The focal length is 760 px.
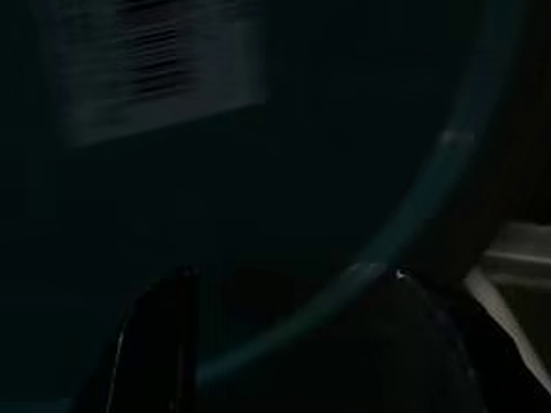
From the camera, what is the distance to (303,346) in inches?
6.50

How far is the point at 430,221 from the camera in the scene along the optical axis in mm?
179

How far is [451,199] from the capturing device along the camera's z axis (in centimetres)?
18.3

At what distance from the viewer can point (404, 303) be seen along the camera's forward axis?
101 millimetres

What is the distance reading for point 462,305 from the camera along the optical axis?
95mm

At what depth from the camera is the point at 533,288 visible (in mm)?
348

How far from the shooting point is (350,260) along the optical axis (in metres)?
0.181

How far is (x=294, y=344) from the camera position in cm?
16.3

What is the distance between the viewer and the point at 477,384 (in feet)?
0.265
